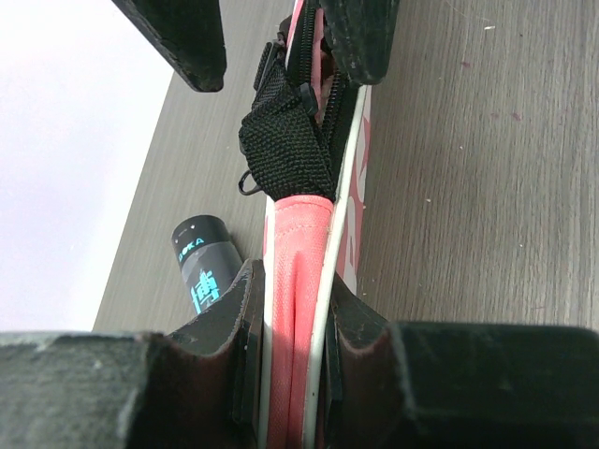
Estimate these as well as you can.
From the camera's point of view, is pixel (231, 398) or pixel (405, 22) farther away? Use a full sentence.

Checking pixel (405, 22) against pixel (231, 398), the farther from the camera turns out to be pixel (405, 22).

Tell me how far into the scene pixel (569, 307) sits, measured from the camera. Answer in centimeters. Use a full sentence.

Along the camera's viewing axis, pixel (569, 307) is 22.0 cm out.

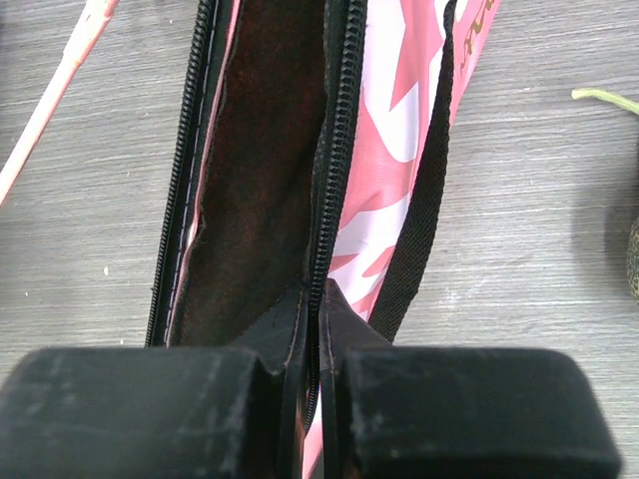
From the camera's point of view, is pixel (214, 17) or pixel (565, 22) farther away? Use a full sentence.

Checking pixel (565, 22) against pixel (214, 17), the farther from the camera turns out to be pixel (565, 22).

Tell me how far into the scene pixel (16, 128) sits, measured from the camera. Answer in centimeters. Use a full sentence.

Along the camera's viewing axis, pixel (16, 128) is 31.6 cm out.

